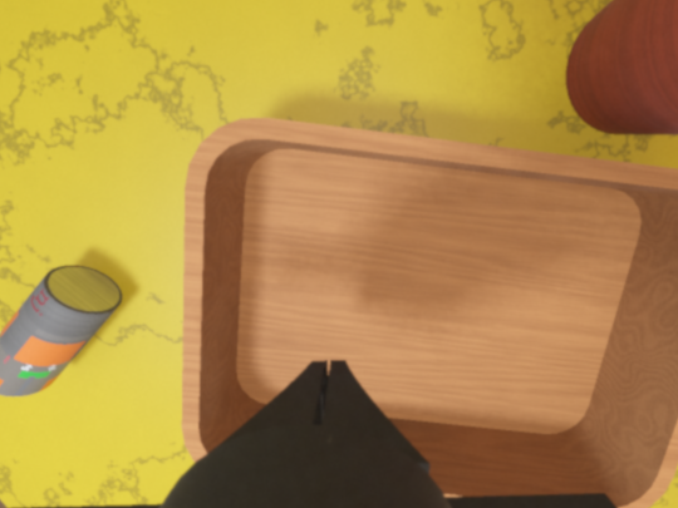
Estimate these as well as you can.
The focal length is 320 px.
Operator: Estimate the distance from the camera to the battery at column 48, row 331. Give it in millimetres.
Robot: 157
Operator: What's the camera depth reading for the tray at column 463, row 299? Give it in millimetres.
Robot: 171
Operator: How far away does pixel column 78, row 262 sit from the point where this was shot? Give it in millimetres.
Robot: 183
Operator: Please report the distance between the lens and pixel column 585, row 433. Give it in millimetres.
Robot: 178
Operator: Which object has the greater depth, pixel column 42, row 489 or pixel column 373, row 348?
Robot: pixel column 42, row 489
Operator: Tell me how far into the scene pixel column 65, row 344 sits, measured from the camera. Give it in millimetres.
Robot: 165
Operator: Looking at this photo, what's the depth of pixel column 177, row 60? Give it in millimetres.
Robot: 155
